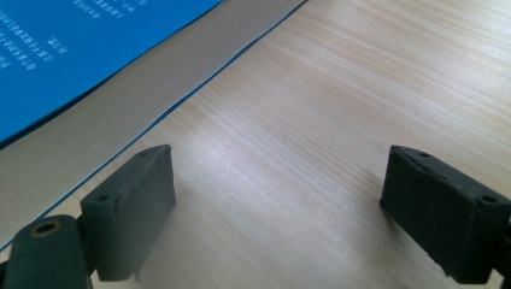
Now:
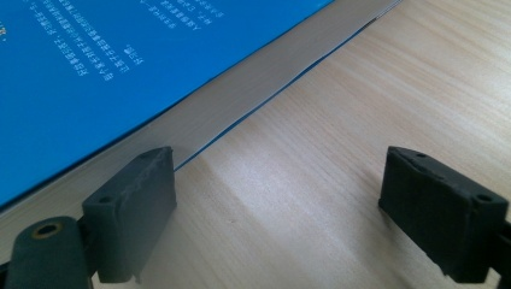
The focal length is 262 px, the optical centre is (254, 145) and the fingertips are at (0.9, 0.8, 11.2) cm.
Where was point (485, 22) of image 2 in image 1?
out of view
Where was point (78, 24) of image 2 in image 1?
[1, 21]
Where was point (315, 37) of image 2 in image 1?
[245, 19]
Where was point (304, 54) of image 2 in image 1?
[237, 36]
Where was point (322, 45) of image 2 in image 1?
[253, 26]
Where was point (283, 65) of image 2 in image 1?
[217, 48]
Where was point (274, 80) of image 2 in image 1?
[210, 63]
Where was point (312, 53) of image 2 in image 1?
[244, 34]
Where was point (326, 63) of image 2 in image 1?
[262, 44]
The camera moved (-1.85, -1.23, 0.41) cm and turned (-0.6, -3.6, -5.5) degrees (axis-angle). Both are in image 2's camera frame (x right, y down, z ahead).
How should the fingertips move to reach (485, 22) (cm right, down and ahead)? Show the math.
Match in image 1: out of view, so can't triangulate
Depth by eye ~ 15.6 cm
Right of the camera = (x - centre x) * depth / focal length = (485 - 254) * 15.6 / 262 = 13.8 cm
Down from the camera = (y - centre y) * depth / focal length = (22 - 145) * 15.6 / 262 = -7.3 cm
From the fingertips = (right, down, depth) - fingertips = (13.8, -7.3, 15.6) - (0.9, 0.8, 11.2) = (12.9, -8.1, 4.4) cm
If I closed now, would that point be between the fingertips? no
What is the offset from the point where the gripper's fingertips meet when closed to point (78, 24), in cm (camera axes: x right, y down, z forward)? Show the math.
Match in image 1: (1, 21)
Lens distortion: small
With the camera's turn undone = (1, 21) rotated by (0.6, 3.6, 5.5) degrees = (42, 3)
Shift in x = 42 - 78 = -36 px
Pixels from centre = 42 - 254 = -212 px
Depth = (focal length * move right - pixels from centre * move ahead) / shift = (262 * (-1.85) - (-212) * 0.41) / (-36) = (-484.7 - (-86.92)) / (-36) = -397.78 / (-36) = 11.0 cm
Right of the camera = (x - centre x) * depth / focal length = (78 - 254) * 11.0 / 262 = -7.4 cm
Down from the camera = (y - centre y) * depth / focal length = (24 - 145) * 11.0 / 262 = -5.1 cm
From the fingertips = (right, down, depth) - fingertips = (-7.4, -5.1, 11.0) - (0.9, 0.8, 11.2) = (-8.3, -5.9, -0.2) cm
If I closed now, would that point be between the fingertips? no
